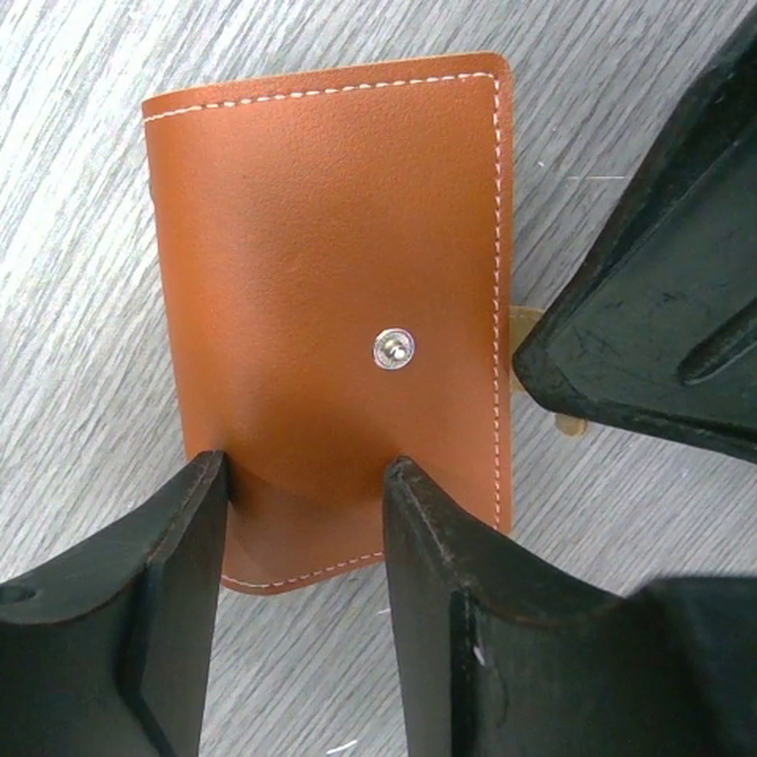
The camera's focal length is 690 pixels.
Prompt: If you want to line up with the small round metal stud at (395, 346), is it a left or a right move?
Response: Right

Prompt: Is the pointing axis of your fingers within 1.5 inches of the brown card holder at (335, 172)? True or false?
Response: False

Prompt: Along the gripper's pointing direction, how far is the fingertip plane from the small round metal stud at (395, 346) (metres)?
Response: 0.011 metres

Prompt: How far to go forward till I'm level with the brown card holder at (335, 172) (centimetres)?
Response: 2.8 centimetres

